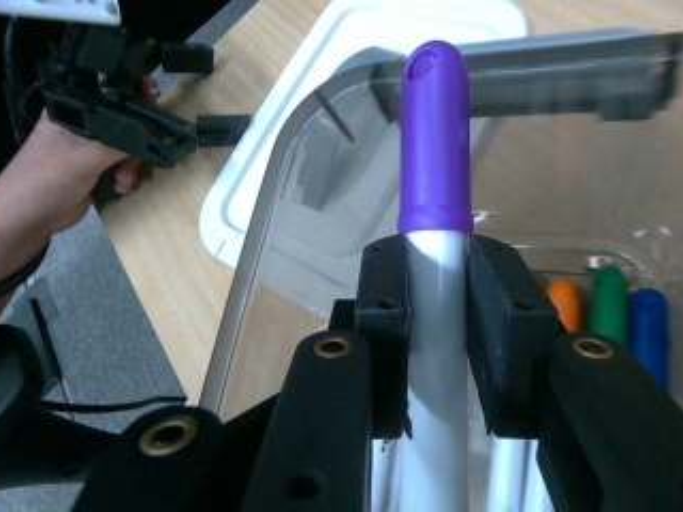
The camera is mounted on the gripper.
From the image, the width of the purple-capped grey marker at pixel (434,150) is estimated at 0.6 inches.
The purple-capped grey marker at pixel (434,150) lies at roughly 4.2 inches from the camera.
